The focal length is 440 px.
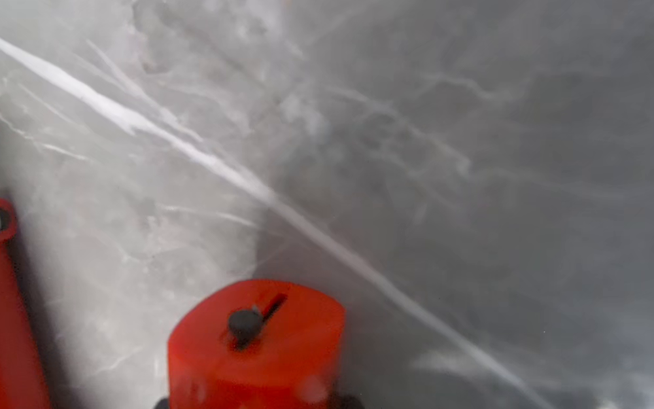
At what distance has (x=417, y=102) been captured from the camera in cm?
8.7

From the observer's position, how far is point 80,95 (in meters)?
0.108

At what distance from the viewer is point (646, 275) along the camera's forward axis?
0.085m

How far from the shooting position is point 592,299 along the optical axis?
88 mm

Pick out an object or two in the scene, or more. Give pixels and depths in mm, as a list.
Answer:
- small black knob [244,322]: 78 mm

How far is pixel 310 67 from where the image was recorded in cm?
9.0

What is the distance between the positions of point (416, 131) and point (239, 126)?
0.124 feet

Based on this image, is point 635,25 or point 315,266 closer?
point 635,25

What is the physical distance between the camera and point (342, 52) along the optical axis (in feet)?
0.289

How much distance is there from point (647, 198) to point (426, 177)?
33 mm

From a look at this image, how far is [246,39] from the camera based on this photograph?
9.2 cm

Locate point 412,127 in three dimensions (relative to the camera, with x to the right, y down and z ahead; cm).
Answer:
(1.6, -1.4, 8.8)

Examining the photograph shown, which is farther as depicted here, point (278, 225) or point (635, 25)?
point (278, 225)

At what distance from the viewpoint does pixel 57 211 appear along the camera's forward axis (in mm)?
121

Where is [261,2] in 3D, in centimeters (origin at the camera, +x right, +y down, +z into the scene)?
(-1.4, -4.0, 9.0)

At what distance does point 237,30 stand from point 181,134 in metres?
0.027

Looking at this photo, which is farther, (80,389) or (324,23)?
(80,389)

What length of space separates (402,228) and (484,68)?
0.104ft
